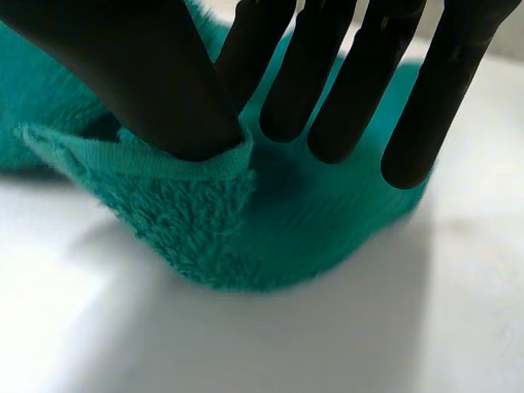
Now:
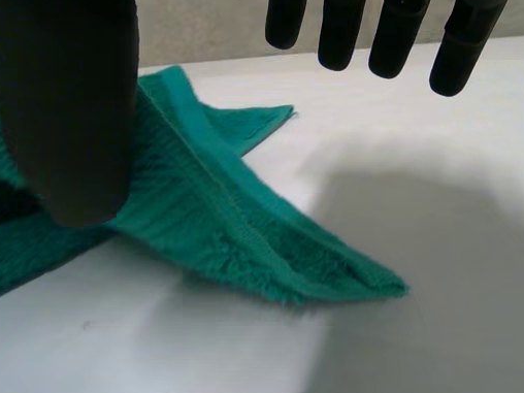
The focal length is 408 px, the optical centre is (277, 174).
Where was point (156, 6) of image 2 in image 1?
out of view
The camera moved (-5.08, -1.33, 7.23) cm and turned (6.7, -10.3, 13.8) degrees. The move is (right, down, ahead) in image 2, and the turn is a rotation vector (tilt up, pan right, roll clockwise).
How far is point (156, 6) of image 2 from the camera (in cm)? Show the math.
Same point in image 1: out of view, so can't triangulate
Depth: about 71.1 cm
